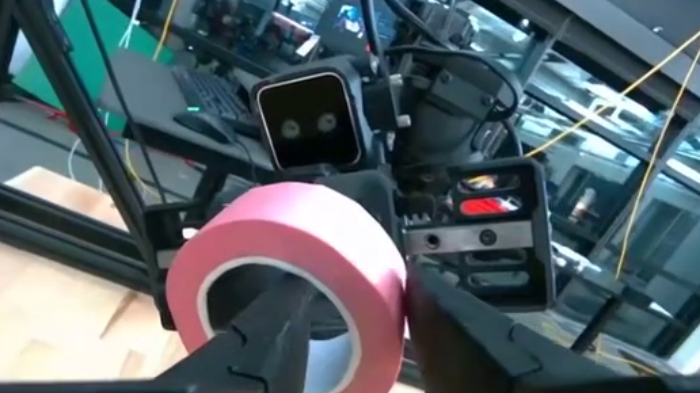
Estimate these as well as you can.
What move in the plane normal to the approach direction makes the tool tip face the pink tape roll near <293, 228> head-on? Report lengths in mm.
Adjust 17 millimetres left and 20 millimetres up.
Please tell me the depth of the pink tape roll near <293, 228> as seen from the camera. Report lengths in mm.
Estimated at 90 millimetres.
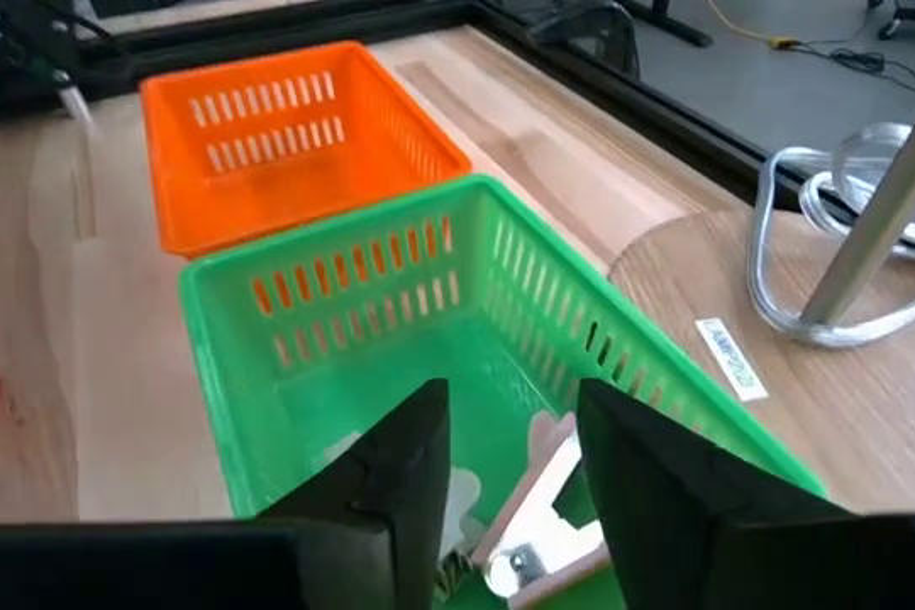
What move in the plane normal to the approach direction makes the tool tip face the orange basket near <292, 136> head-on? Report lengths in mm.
Adjust 113 millimetres left and 36 millimetres up.
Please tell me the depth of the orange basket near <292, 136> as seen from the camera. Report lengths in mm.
Estimated at 312 millimetres.
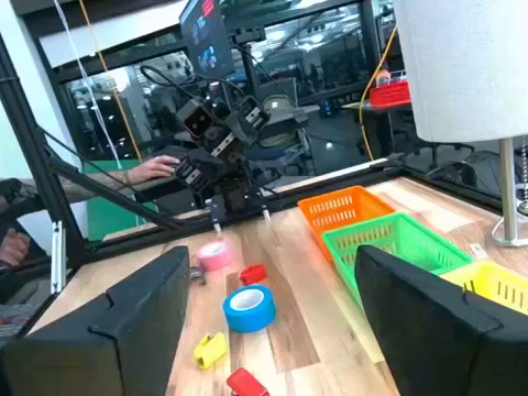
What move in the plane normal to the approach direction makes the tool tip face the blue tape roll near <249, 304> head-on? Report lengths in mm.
Adjust 7 millimetres left and 224 millimetres down.
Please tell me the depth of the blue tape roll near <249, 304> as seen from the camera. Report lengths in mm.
Estimated at 444 millimetres.
